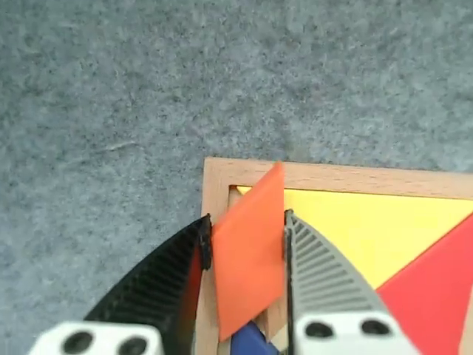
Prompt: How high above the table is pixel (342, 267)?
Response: 47 mm

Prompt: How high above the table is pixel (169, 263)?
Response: 40 mm

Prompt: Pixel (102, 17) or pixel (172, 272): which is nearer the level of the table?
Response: pixel (102, 17)

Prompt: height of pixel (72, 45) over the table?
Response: 0 mm

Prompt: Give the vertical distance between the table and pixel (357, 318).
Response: 67 mm

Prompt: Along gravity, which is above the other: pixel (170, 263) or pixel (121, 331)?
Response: pixel (121, 331)

